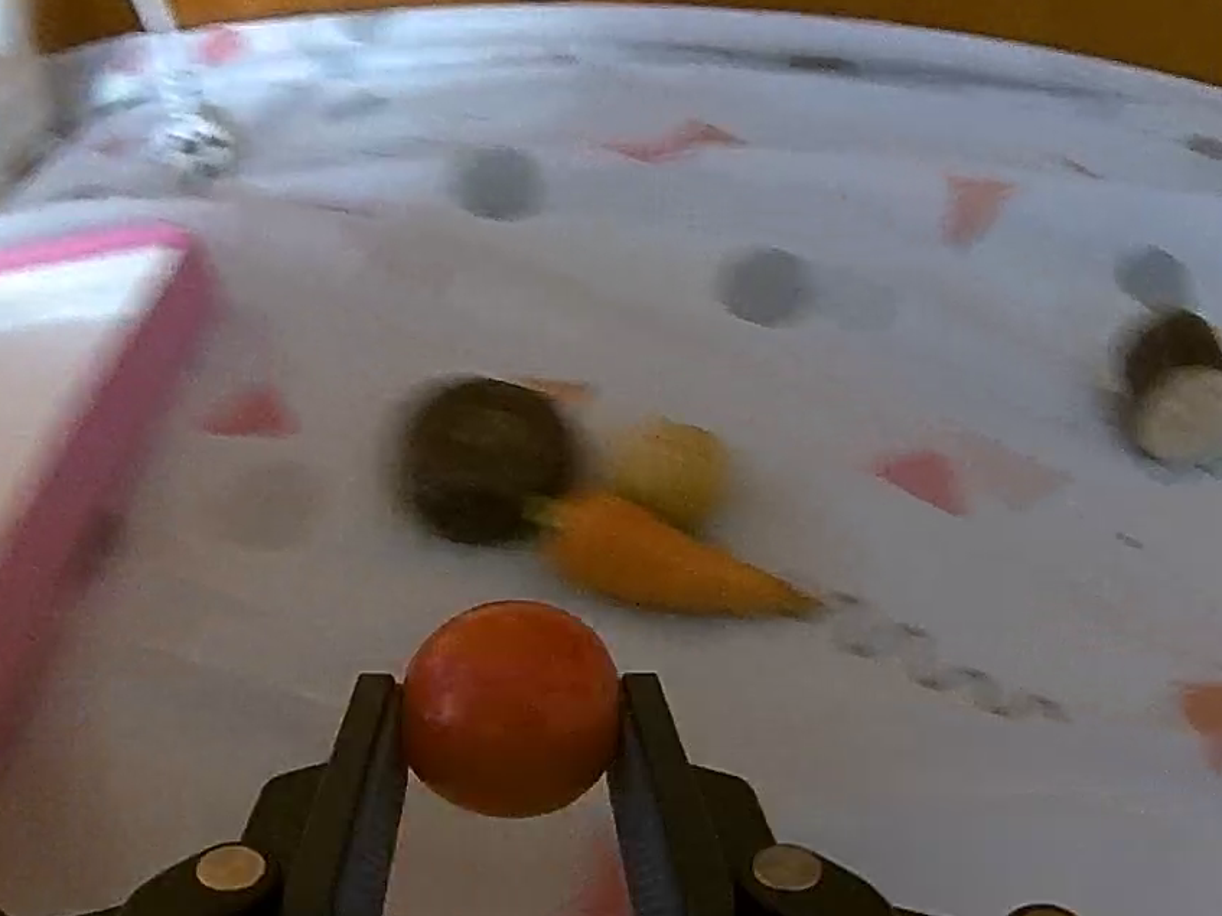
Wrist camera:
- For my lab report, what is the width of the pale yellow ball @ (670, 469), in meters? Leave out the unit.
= 0.028
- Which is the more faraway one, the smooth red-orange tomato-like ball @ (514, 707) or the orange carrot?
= orange carrot
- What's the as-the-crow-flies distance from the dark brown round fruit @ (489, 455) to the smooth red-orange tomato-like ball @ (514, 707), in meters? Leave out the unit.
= 0.101
